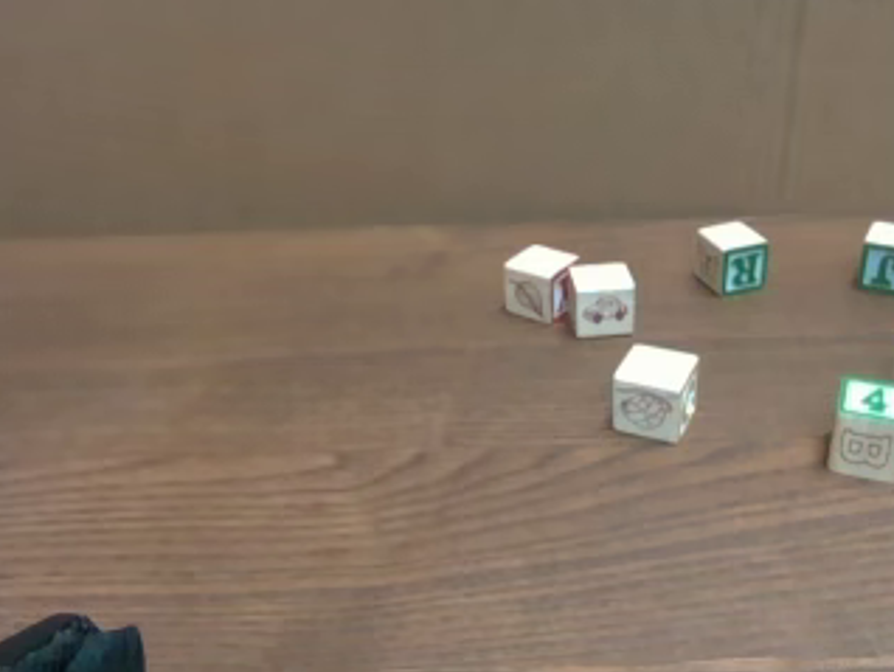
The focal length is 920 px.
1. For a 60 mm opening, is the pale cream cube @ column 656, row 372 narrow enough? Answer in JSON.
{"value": true}
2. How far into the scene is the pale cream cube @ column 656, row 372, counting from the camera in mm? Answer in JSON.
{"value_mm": 395}
